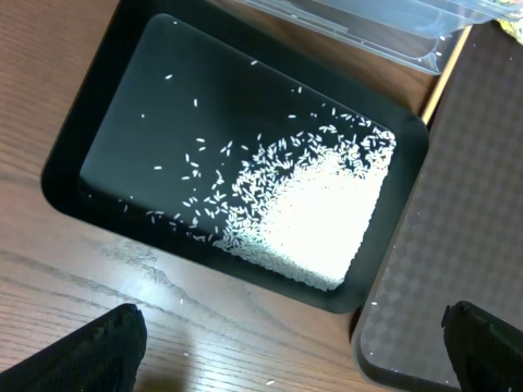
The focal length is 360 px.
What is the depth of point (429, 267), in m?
0.364
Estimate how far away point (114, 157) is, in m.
0.295
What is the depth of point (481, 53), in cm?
36.2
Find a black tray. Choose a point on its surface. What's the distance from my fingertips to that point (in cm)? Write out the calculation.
Where the fingertips would meet: pixel (289, 322), depth: about 9.5 cm
Black tray: pixel (85, 191), depth: about 29.2 cm
Ahead = object depth - fingertip depth = 29.2 - 9.5 = 19.7 cm
Right of the fingertips: about -17.1 cm
Down from the fingertips: about -3.9 cm
Distance = sqrt(ahead^2 + right^2 + down^2) = sqrt(19.7^2 + (-17.1)^2 + (-3.9)^2) = 26.4 cm
